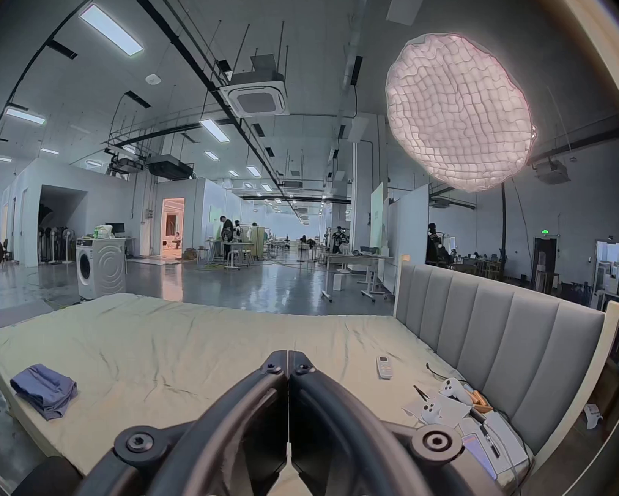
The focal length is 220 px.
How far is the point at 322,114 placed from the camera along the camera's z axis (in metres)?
6.25

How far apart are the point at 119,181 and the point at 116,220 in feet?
4.69

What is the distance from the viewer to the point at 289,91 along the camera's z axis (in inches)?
203.78

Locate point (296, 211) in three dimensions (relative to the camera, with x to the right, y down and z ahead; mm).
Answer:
(-434, -1283, 7584)

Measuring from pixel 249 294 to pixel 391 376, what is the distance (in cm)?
308.4

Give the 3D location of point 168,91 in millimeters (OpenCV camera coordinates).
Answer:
(-3888, -4647, 4219)

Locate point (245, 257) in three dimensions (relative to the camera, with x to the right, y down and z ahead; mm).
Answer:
(-2047, 306, 6671)

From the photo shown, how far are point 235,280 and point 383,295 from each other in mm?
2990

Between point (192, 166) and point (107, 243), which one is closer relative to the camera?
point (107, 243)

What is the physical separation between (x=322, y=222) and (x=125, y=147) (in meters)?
7.59

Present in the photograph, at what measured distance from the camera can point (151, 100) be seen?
173.29 inches

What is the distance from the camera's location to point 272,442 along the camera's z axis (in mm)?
66

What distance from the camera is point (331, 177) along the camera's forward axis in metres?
7.86

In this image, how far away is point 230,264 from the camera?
5.94 meters

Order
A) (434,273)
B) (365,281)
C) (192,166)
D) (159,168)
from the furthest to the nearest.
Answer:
(192,166) > (159,168) > (365,281) > (434,273)

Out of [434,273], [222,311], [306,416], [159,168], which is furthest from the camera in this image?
[159,168]

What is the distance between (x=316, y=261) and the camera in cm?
729.7

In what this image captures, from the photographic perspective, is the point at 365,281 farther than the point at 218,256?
No

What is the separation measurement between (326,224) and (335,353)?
695.0cm

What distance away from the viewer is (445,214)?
25.356 feet

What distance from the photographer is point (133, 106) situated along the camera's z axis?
4377 millimetres

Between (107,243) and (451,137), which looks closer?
(451,137)

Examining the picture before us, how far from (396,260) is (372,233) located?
1059 mm
